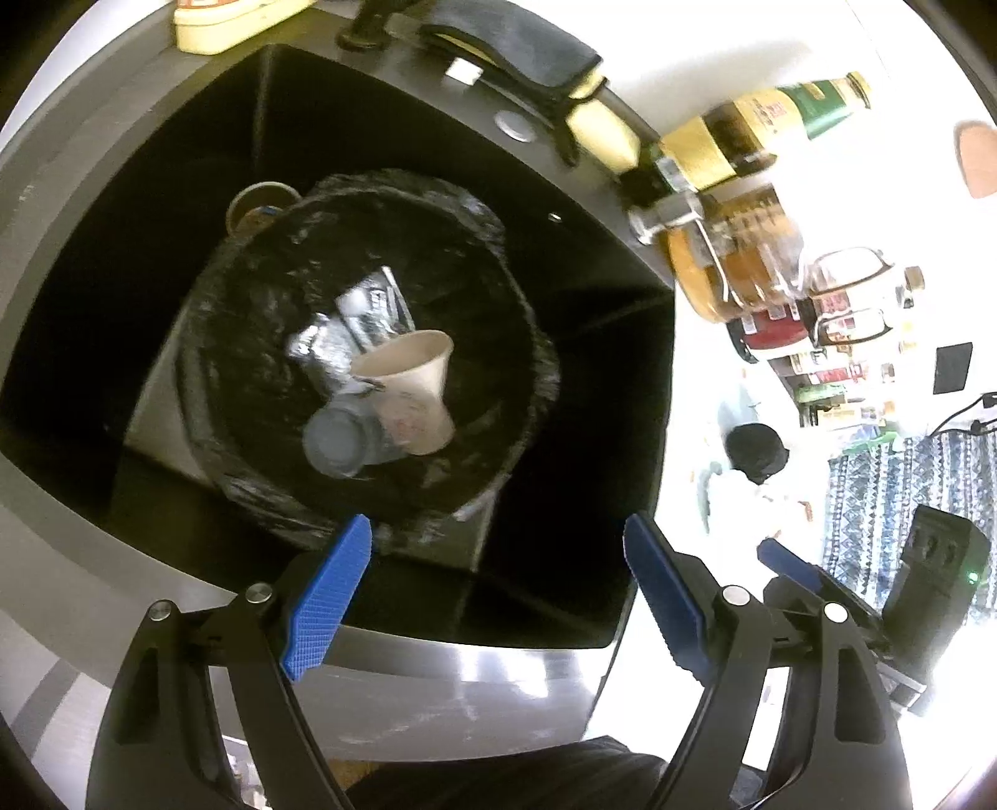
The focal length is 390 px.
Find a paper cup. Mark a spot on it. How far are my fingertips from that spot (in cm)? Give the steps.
Where the fingertips would meet: pixel (500, 516), depth ≈ 13.1 cm
Paper cup: pixel (406, 367), depth ≈ 27.6 cm
Forward = object depth − fingertip depth = 27.6 − 13.1 = 14.5 cm
Right of the fingertips ≈ -6.9 cm
Down from the fingertips ≈ -7.1 cm
Total distance = √(forward² + right² + down²) = √(14.5² + (-6.9)² + (-7.1)²) = 17.6 cm
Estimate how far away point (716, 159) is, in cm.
22.6
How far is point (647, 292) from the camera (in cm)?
32.3
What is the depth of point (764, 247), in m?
0.242
